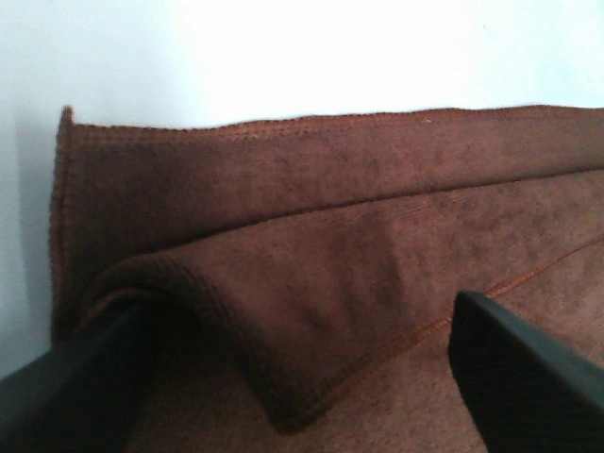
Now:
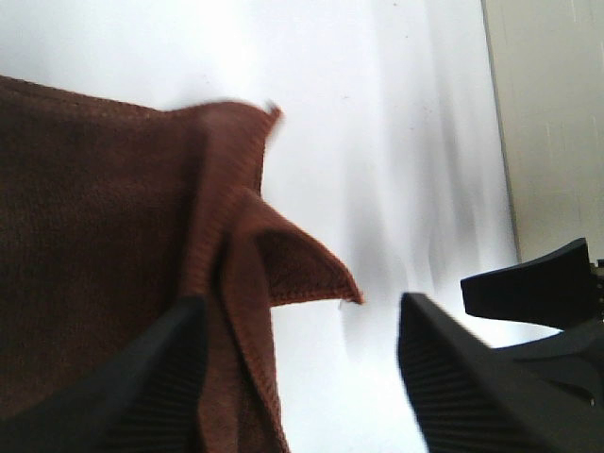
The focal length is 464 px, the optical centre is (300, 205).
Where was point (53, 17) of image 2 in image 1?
[519, 37]
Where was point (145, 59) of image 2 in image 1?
[563, 64]
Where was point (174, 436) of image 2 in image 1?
on the gripper
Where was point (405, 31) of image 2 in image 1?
out of view
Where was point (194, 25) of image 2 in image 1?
[585, 36]
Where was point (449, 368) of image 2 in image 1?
on the gripper
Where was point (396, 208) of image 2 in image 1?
out of view
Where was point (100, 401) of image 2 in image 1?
on the gripper
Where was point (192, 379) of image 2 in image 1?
on the gripper
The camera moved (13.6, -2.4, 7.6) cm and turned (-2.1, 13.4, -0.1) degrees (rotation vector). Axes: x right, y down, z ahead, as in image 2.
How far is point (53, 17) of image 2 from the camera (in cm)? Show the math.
Same point in image 1: (519, 37)
Lens distortion: small
Corrected for the turn = (519, 37) rotated by (2.1, -13.4, 0.1) degrees = (400, 31)
Shift in x = 400 − 53 = 347 px
Pixels from centre = 400 − 300 = 100 px
Depth = (focal length × move right − pixels from centre × move ahead) ÷ shift = (464 × 13.6 − 100 × 7.6) ÷ 347 = (6310.4 − 760) ÷ 347 = 5550.4 ÷ 347 = 16.0 cm
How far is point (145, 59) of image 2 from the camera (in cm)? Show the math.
Same point in image 1: (563, 64)
Lens distortion: small
Corrected for the turn = (563, 64) rotated by (2.1, -13.4, 0.1) degrees = (437, 60)
Shift in x = 437 − 145 = 292 px
Pixels from centre = 437 − 300 = 137 px
Depth = (focal length × move right − pixels from centre × move ahead) ÷ shift = (464 × 13.6 − 137 × 7.6) ÷ 292 = (6310.4 − 1041.2) ÷ 292 = 5269.2 ÷ 292 = 18.0 cm
